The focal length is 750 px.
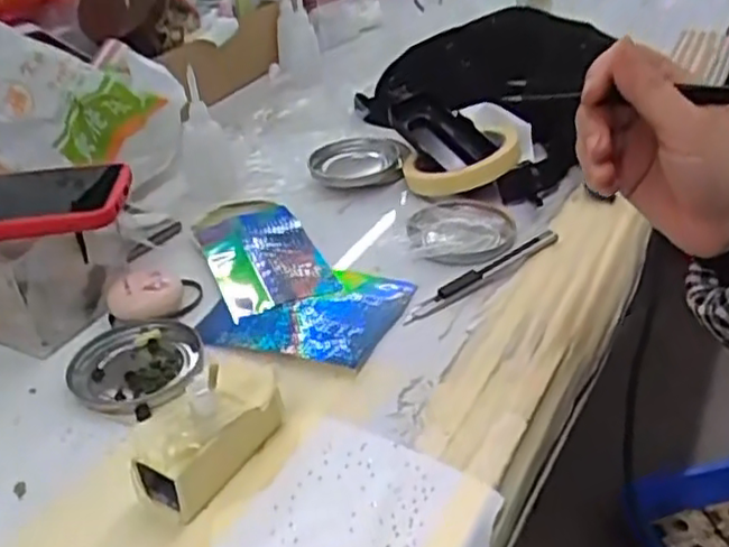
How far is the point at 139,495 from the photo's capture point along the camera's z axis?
1.218 ft

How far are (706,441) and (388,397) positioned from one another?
1.12 meters

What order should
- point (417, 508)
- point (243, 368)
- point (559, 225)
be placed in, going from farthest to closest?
1. point (559, 225)
2. point (243, 368)
3. point (417, 508)

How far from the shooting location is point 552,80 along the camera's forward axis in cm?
76.0

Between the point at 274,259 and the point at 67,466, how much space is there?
21.3 centimetres

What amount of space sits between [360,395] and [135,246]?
0.752 feet

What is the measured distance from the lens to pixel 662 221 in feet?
1.38

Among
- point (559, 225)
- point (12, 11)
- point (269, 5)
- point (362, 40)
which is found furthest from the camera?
point (362, 40)

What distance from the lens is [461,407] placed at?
1.343ft

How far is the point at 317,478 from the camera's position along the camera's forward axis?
378mm

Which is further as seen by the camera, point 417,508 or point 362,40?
point 362,40

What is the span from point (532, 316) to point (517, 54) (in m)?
0.37

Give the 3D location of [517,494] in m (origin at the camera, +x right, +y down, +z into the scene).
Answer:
(0.076, 0.110, 0.371)

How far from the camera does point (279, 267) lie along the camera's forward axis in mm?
549

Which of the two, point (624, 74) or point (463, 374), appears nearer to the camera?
point (624, 74)

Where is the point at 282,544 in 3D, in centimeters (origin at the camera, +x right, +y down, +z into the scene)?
(-3.8, 12.5, 34.4)

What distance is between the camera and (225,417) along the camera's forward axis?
0.37 m

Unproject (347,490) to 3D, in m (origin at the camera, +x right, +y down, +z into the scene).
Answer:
(-0.009, 0.107, 0.369)

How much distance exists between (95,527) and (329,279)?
0.24 m

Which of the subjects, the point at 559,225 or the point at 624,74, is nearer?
the point at 624,74

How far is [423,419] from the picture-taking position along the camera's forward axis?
0.41m

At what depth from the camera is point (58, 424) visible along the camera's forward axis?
0.42m

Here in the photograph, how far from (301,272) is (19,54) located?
0.901ft
